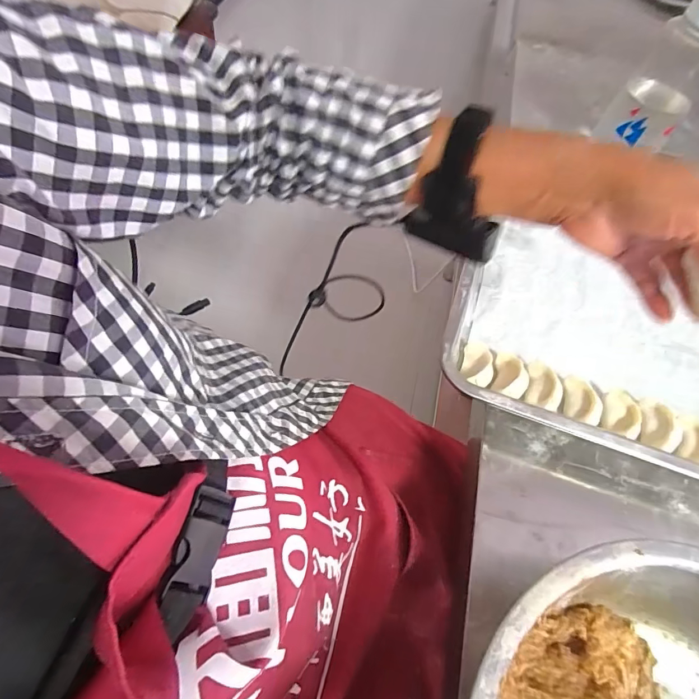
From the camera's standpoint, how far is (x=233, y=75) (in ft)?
0.786

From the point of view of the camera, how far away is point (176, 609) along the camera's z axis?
216 mm

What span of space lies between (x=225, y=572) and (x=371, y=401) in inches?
9.50

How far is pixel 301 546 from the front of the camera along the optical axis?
0.269m

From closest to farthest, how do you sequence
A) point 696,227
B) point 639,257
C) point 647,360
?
point 696,227
point 639,257
point 647,360

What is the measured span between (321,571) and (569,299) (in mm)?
388

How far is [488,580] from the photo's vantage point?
332 mm

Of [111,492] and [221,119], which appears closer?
[111,492]

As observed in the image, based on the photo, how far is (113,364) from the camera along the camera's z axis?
7.56 inches

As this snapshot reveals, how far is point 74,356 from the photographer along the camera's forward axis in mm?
177

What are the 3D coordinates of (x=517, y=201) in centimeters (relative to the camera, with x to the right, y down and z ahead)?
(10.3, -9.1, 25.8)

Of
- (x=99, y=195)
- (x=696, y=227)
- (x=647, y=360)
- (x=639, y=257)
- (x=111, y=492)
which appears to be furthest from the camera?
(x=647, y=360)

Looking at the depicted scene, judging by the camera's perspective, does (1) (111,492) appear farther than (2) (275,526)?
No

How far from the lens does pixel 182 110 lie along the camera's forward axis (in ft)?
0.708

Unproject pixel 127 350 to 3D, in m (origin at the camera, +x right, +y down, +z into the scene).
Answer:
(-0.105, 0.000, 0.198)

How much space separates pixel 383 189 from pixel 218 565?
25.3cm

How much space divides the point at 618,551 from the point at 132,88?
0.377 meters

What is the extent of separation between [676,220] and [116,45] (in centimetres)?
29.3

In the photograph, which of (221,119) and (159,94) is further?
(221,119)

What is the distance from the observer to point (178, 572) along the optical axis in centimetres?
21.9

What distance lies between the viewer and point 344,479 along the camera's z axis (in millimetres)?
364

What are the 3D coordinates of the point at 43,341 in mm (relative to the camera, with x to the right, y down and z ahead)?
(-124, -3, 169)

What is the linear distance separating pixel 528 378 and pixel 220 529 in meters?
0.308
